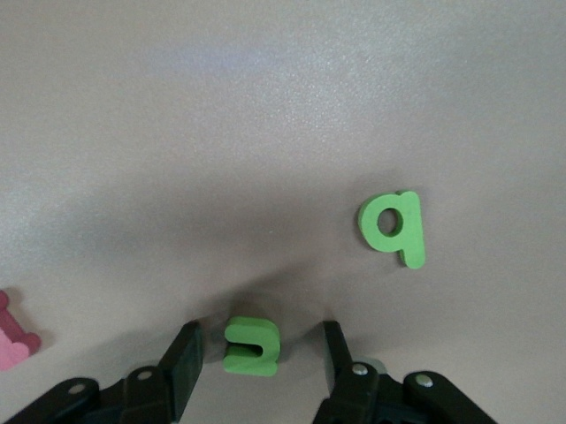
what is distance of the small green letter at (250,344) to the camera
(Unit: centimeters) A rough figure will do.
From the viewpoint of this photo, the small green letter at (250,344) is 15 centimeters away.

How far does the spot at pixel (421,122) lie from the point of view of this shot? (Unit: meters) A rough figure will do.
From the lens, the spot at pixel (421,122) is about 0.14 meters away.

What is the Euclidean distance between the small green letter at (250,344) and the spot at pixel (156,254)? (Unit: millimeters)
The small green letter at (250,344) and the spot at pixel (156,254) are 58 millimeters apart.

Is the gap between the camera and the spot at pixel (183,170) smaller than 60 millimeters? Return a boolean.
false

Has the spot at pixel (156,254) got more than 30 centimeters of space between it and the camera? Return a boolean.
false

